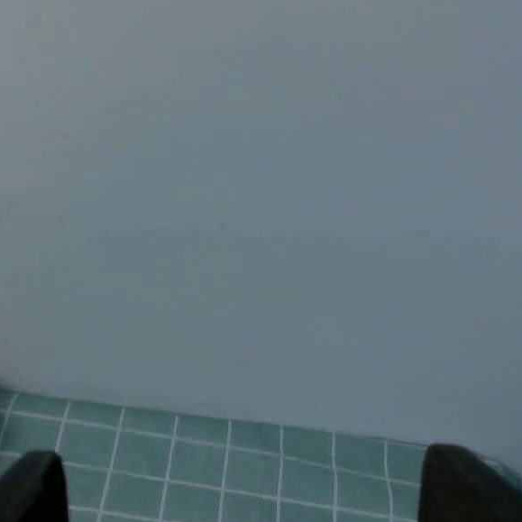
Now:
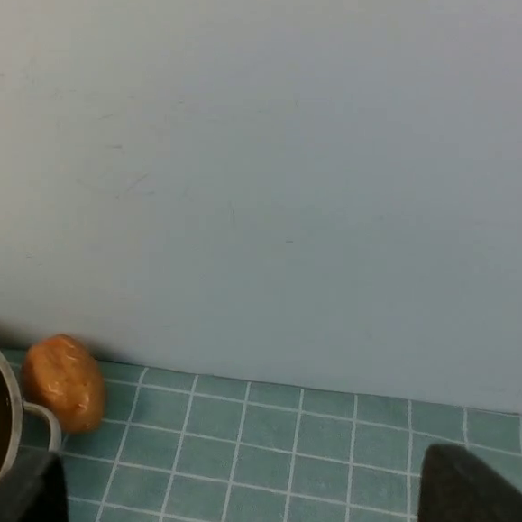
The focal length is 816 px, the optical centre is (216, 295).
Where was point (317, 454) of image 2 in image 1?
[190, 481]
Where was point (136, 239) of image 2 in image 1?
[6, 262]
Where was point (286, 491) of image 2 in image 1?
[157, 519]
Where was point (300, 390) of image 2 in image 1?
[175, 416]
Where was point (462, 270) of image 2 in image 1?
[330, 300]
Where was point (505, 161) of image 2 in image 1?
[369, 197]
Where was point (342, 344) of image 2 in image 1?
[215, 370]
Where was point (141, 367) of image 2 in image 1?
[11, 393]
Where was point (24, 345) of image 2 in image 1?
out of view
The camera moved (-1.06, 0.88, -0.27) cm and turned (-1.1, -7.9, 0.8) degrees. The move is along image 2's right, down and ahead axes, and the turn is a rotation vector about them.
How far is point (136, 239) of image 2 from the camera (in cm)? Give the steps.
Same point in image 1: (6, 262)
Lens distortion: small
Without the rotation = (6, 262) rotated by (1.1, 7.9, -0.8) degrees = (122, 249)
Parallax in x = 122 − 136 = -14 px
Pixels from centre = 122 − 216 = -94 px
Depth = (focal length × move right − pixels from centre × move ahead) ÷ parallax = (816 × (-1.06) − (-94) × (-0.27)) ÷ (-14) = (-864.96 − 25.38) ÷ (-14) = -890.34 ÷ (-14) = 63.6 cm
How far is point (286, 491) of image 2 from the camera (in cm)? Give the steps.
Same point in image 1: (157, 519)
Lens distortion: small
Without the rotation = (157, 519) rotated by (1.1, 7.9, -0.8) degrees = (273, 502)
Parallax in x = 273 − 286 = -13 px
Pixels from centre = 273 − 216 = 57 px
Depth = (focal length × move right − pixels from centre × move ahead) ÷ parallax = (816 × (-1.06) − 57 × (-0.27)) ÷ (-13) = (-864.96 − (-15.39)) ÷ (-13) = -849.57 ÷ (-13) = 65.4 cm
